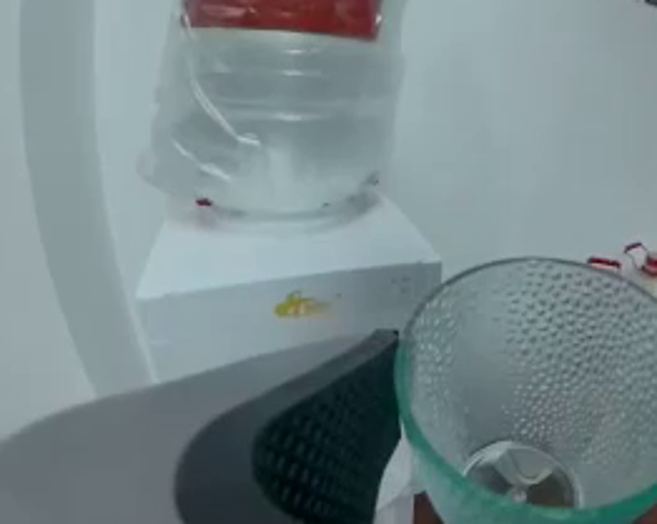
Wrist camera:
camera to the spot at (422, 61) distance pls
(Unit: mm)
Estimated at 699 mm.

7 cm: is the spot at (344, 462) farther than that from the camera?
yes

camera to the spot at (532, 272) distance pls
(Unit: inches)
I'd say 4.1 in.

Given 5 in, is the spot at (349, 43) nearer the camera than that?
no

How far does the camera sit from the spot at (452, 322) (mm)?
Somewhere near 112 mm.

